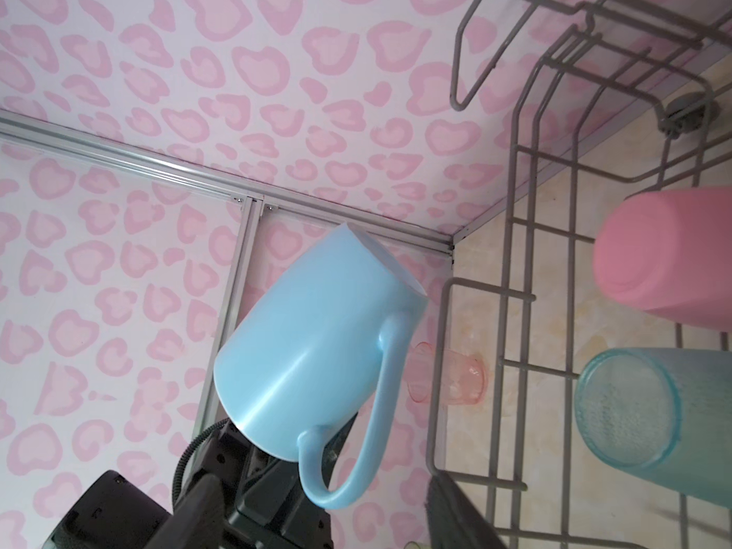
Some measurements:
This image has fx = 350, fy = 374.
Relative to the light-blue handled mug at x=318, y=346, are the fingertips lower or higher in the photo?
lower
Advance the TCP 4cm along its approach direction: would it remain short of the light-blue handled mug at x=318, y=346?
yes
